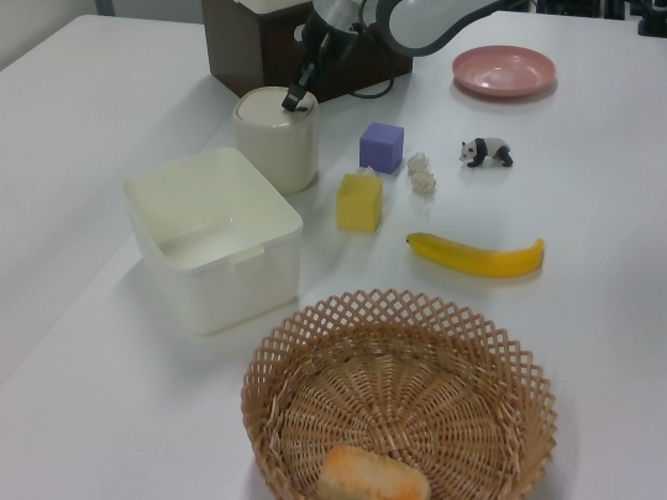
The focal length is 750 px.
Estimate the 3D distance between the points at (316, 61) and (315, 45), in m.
0.03
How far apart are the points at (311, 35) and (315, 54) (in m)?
0.03
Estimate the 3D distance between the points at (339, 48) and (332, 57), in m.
0.02
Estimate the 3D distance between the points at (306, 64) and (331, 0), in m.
0.11
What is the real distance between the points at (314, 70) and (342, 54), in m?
0.05
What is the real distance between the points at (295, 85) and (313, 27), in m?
0.09
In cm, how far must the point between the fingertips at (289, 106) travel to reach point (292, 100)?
2.7
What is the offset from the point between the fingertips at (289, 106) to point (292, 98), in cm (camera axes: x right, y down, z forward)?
0.3, -1.0, -2.8
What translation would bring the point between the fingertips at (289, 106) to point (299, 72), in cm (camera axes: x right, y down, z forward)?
1.4, -4.5, -5.5
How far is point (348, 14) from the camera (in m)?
1.02
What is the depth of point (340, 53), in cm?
108.1
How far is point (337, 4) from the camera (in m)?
1.02
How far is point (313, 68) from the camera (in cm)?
109.4
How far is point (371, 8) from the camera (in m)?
1.02
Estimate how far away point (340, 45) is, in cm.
106.6
